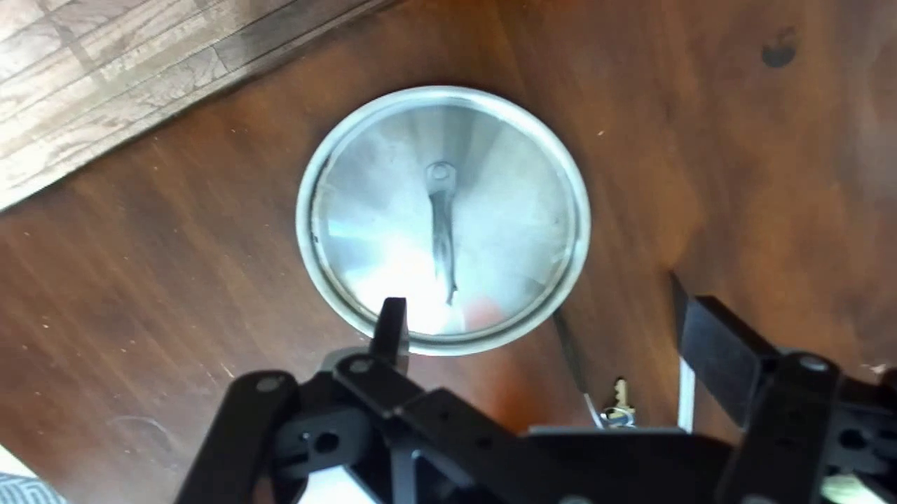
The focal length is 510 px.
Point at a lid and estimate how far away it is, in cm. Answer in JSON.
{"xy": [443, 207], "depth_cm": 30.7}
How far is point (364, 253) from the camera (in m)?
0.351
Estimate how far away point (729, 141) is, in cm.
32.2
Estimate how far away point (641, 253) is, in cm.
35.5
